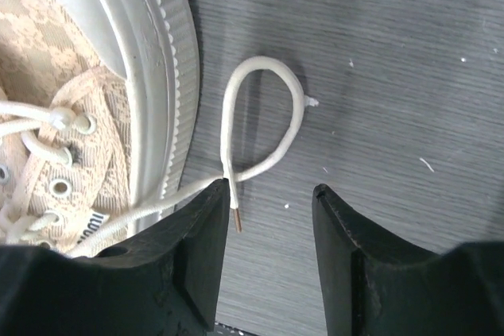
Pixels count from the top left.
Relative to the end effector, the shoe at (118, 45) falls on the left.
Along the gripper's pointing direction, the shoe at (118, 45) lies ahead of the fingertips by 0.9 in.
